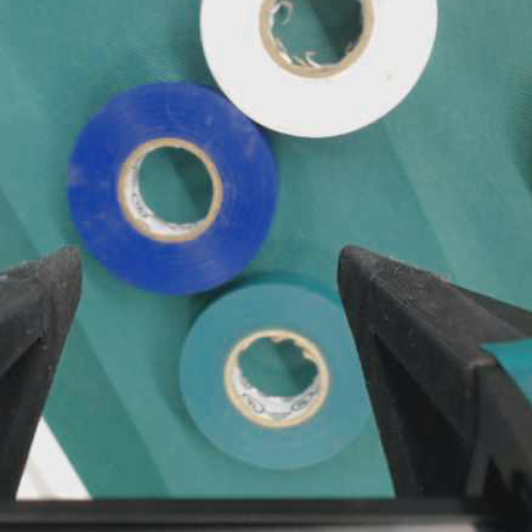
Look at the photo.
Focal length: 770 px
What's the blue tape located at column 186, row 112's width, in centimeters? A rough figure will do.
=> 7 centimeters
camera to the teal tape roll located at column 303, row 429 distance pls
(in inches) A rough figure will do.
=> 11 inches
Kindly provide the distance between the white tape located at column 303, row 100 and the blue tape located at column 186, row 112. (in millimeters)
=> 40 millimeters
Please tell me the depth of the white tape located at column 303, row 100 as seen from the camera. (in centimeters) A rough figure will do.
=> 26 centimeters
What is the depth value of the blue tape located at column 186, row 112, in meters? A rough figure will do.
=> 0.26 meters
